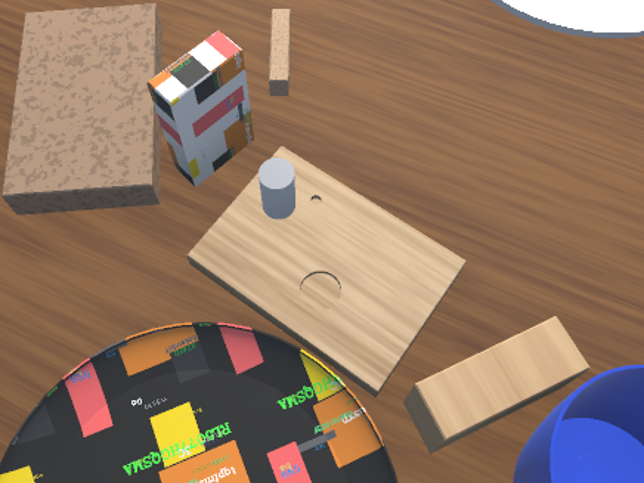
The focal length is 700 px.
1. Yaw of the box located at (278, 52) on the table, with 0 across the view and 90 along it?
90°
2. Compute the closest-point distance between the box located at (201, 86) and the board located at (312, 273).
2.0 centimetres
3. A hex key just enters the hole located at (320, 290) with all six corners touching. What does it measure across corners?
2.1 centimetres
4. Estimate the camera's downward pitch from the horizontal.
66°
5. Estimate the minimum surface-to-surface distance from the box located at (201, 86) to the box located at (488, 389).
16.1 centimetres
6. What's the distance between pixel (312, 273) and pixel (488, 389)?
10.3 centimetres
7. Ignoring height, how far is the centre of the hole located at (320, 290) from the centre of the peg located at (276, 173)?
5.3 centimetres
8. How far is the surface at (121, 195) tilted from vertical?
0°
